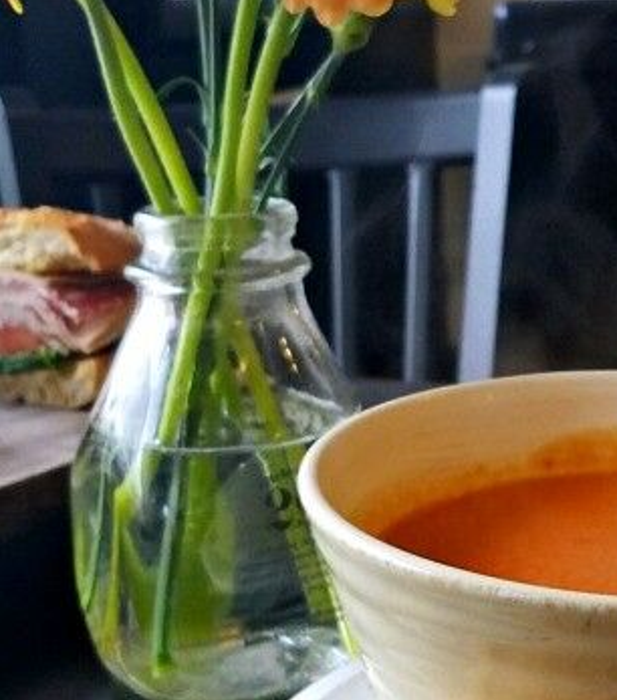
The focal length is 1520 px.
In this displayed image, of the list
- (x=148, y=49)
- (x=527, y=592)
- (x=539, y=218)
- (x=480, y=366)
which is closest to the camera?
(x=527, y=592)

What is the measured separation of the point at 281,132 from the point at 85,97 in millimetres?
1579

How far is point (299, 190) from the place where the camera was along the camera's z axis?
8.71 feet

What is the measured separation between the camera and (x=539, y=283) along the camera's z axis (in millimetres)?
3168

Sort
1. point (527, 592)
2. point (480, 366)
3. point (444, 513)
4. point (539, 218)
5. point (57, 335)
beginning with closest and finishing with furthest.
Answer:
point (527, 592) → point (444, 513) → point (57, 335) → point (480, 366) → point (539, 218)

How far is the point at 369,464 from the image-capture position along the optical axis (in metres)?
0.62

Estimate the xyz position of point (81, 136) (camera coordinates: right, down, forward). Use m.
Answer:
(-0.23, -0.22, 1.59)

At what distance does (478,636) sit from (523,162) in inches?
106

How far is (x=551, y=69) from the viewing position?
10.3 ft

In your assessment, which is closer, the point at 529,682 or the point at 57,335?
the point at 529,682

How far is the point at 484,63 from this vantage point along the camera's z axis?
3.58 meters

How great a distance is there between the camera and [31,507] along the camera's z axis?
3.11 feet

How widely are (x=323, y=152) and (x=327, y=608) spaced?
0.84m

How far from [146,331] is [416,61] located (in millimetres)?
2698

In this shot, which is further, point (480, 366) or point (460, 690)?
point (480, 366)

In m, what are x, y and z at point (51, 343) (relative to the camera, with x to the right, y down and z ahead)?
(-0.19, -0.01, 1.16)

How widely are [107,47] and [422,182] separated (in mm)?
815

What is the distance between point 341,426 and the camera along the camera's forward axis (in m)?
0.62

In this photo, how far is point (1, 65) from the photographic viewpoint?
2.00m

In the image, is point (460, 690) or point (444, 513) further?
point (444, 513)

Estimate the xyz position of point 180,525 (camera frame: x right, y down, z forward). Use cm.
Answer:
(-6, 8, 73)

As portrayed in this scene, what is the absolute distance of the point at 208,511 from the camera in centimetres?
73

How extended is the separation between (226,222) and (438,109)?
32.5 inches
